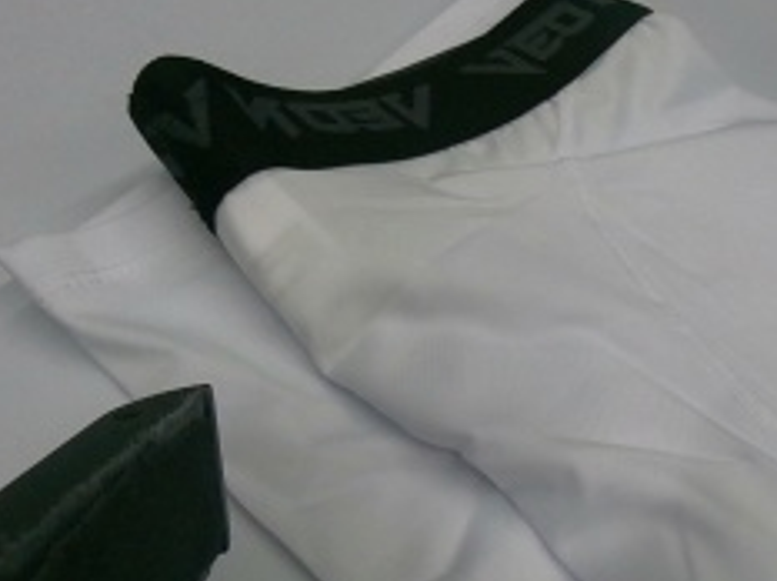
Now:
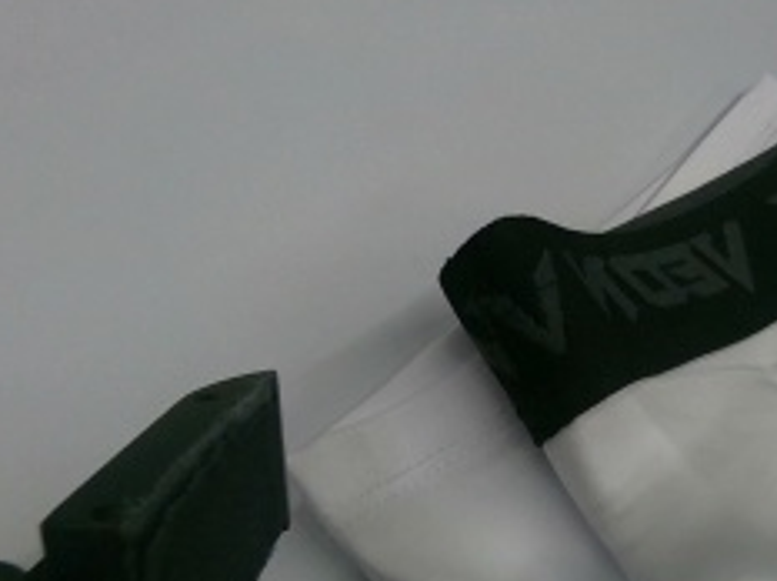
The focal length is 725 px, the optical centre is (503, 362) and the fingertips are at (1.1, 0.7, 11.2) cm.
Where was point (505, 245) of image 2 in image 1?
[167, 76]
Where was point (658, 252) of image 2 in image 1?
[344, 103]
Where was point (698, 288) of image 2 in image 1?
[372, 125]
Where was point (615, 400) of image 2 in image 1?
[255, 180]
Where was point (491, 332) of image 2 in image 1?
[164, 145]
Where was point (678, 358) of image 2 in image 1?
[329, 162]
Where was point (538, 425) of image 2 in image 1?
[204, 212]
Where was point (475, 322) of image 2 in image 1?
[154, 141]
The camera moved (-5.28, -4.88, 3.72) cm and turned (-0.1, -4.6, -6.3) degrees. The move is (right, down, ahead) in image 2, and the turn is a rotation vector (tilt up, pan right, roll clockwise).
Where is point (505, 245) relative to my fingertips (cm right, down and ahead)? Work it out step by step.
In image 1: (167, 76)
Lens distortion: small
Without the rotation = (167, 76) rotated by (0.1, 4.6, 6.3) degrees = (267, 53)
Parallax in x = 267 - 505 = -238 px
Pixels from centre = 267 - 503 = -236 px
Depth = (focal length * move right - pixels from centre * move ahead) / parallax = (725 * (-5.28) - (-236) * 3.72) / (-238) = (-3828 - (-877.92)) / (-238) = -2950.08 / (-238) = 12.4 cm
Right of the camera = (x - centre x) * depth / focal length = (505 - 503) * 12.4 / 725 = 0.0 cm
Down from the camera = (y - centre y) * depth / focal length = (245 - 362) * 12.4 / 725 = -2.0 cm
Offset = (right, down, depth) - fingertips = (0.0, -2.0, 12.4) - (1.1, 0.7, 11.2) = (-1.1, -2.7, 1.2) cm
Between the fingers? no
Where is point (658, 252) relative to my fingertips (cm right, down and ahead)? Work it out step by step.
In image 1: (344, 103)
Lens distortion: small
Without the rotation = (344, 103) rotated by (0.1, 4.6, 6.3) degrees = (433, 92)
Parallax in x = 433 - 658 = -225 px
Pixels from centre = 433 - 503 = -70 px
Depth = (focal length * move right - pixels from centre * move ahead) / parallax = (725 * (-5.28) - (-70) * 3.72) / (-225) = (-3828 - (-260.4)) / (-225) = -3567.6 / (-225) = 15.9 cm
Right of the camera = (x - centre x) * depth / focal length = (658 - 503) * 15.9 / 725 = 3.4 cm
Down from the camera = (y - centre y) * depth / focal length = (252 - 362) * 15.9 / 725 = -2.4 cm
Offset = (right, down, depth) - fingertips = (3.4, -2.4, 15.9) - (1.1, 0.7, 11.2) = (2.3, -3.1, 4.7) cm
Between the fingers? no
